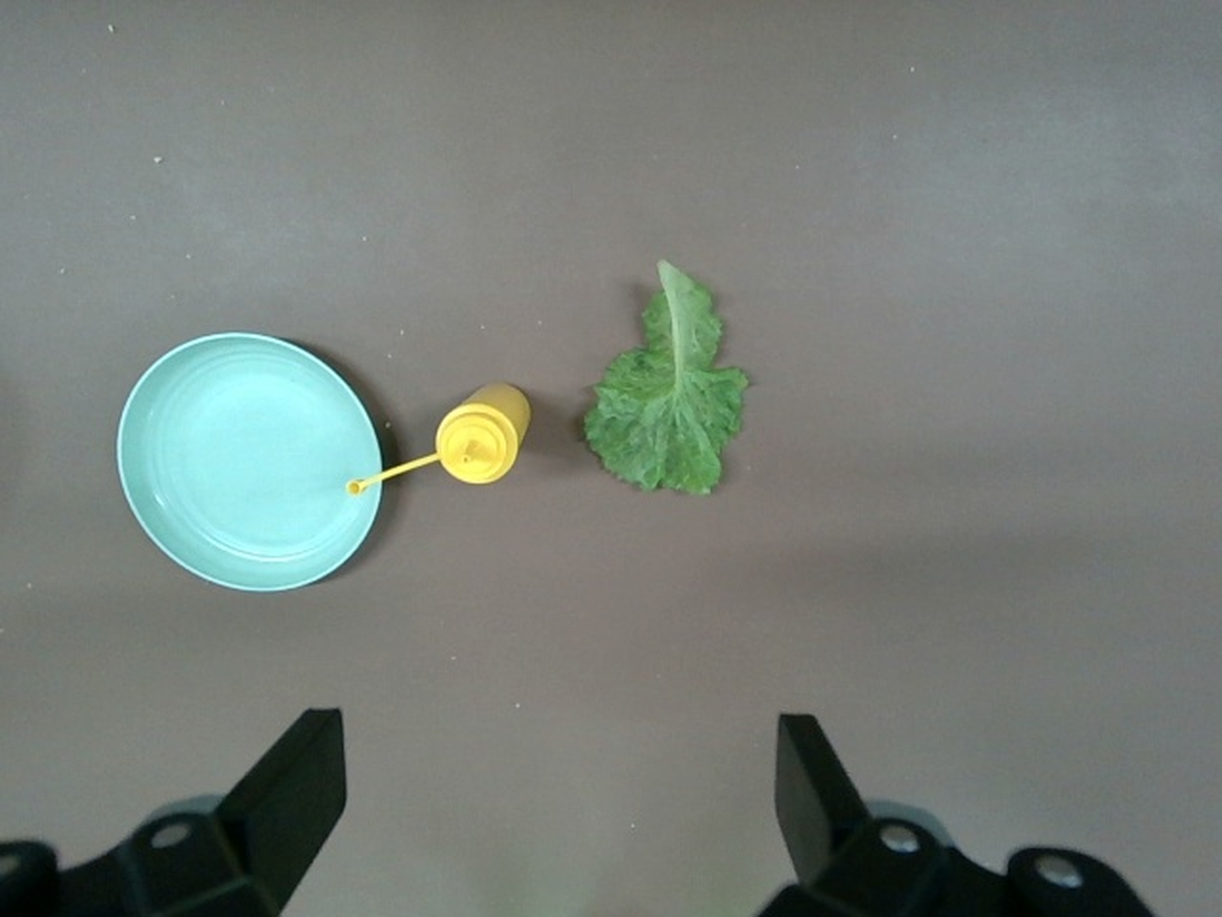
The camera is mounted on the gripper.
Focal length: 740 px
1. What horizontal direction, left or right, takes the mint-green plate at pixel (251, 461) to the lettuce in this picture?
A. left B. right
B
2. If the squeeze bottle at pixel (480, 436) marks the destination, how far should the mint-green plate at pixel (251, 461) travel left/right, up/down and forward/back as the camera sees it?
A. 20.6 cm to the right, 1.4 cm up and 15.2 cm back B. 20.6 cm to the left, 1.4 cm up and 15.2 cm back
A
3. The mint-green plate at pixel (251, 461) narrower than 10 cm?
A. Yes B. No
B
